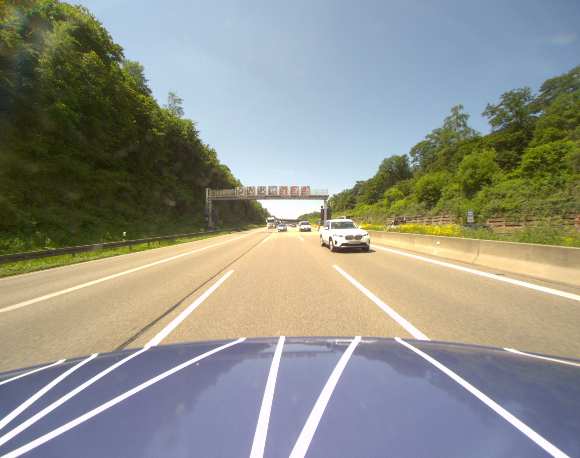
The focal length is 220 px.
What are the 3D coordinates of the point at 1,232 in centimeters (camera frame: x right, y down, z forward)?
(-1601, 21, 1186)

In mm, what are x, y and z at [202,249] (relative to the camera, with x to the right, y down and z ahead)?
(-6244, 1427, 15775)

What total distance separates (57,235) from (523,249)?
22035mm

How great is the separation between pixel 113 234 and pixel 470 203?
47517mm

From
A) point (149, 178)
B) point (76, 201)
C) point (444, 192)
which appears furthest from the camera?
point (444, 192)

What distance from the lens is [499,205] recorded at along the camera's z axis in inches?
1236

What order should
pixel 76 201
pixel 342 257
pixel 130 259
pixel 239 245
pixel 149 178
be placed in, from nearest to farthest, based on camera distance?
pixel 342 257 < pixel 130 259 < pixel 239 245 < pixel 76 201 < pixel 149 178

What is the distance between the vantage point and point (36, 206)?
15.9 meters

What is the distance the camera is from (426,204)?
47.6 metres

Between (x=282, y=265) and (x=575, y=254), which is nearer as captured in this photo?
(x=575, y=254)

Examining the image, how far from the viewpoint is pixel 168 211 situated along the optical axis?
102 ft

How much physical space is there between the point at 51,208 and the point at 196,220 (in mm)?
21033

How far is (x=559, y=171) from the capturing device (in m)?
25.5

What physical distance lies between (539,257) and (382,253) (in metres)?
5.91

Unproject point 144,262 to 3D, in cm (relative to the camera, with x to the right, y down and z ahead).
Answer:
(-698, 159, 1050)

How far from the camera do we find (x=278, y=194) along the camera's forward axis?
126 ft

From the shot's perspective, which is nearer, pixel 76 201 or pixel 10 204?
pixel 10 204

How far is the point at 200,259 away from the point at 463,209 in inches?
1682

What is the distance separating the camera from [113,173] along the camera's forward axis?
2287 cm

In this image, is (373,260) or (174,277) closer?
(174,277)

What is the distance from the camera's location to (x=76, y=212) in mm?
18089

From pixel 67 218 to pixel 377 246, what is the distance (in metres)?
23.0

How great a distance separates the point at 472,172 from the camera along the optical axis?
35721 millimetres
